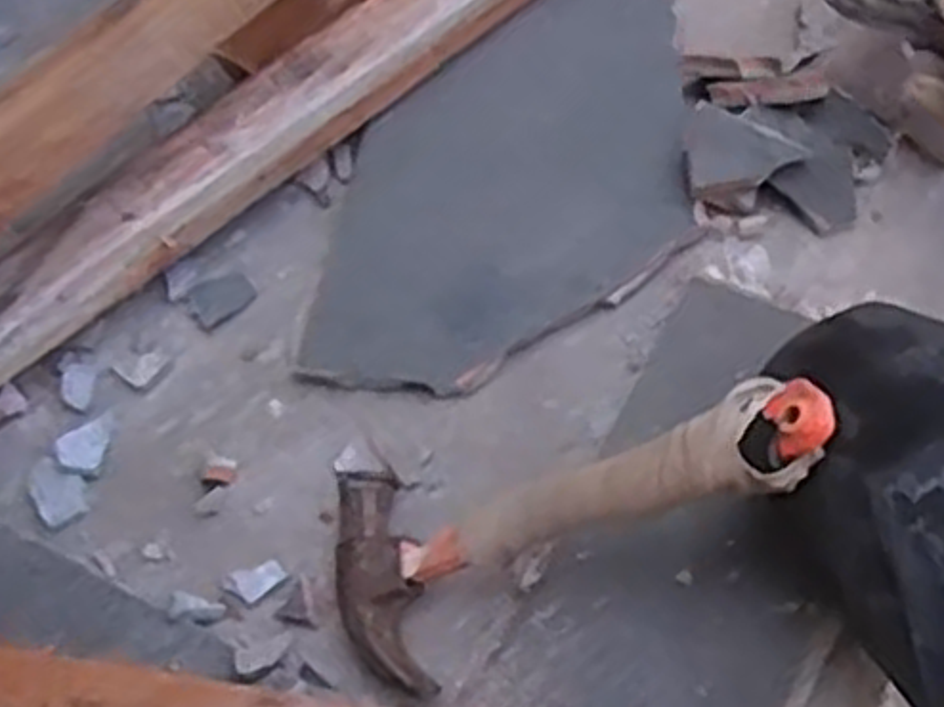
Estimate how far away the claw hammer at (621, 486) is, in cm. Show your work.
Edge pixels: (337, 562), (829, 445)
Real span across the view ≈ 24.7 cm
Apparent span = √((829 - 337)² + (562 - 445)²) = 506 px
Focal length ≈ 1280 px
Distance from the camera = focal length × real span / apparent span = 1280 × 24.7 / 506 = 62.5 cm
